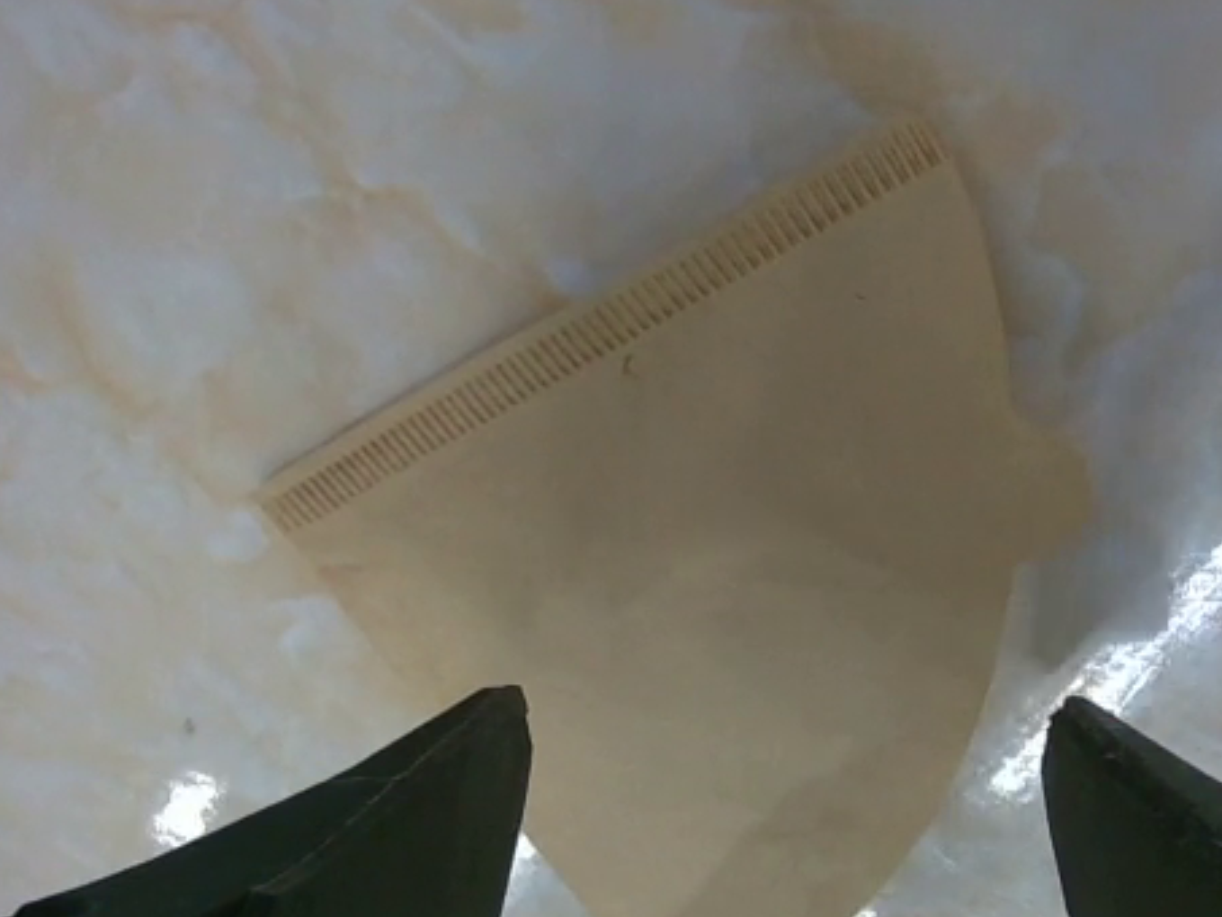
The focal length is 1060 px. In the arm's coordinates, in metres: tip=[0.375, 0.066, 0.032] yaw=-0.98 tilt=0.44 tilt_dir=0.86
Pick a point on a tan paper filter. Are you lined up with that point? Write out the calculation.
Tan paper filter: pixel (724, 508)
Spot straight below the gripper: (793, 666)
Error right in the image ≈ -0.009 m
Error up in the image ≈ 0.026 m
Image right, in the arm's axes = (cos(yaw), sin(yaw)) = (cos(-0.98), sin(-0.98)) = (0.557, -0.830)
Image up, in the arm's axes = (-sin(yaw), cos(yaw)) = (0.830, 0.557)
Move = error right × image right + error up × image up = -0.009 × (0.557, -0.830) + 0.026 × (0.830, 0.557) = (0.017, 0.022) m
Goal = tip + move = (0.375, 0.066) + (0.017, 0.022) = (0.392, 0.088) m
Length of the move = √(0.017² + 0.022²) = 0.028 m
Lined up (within 0.02 m)? 0.028 ≥ 0.02, so no
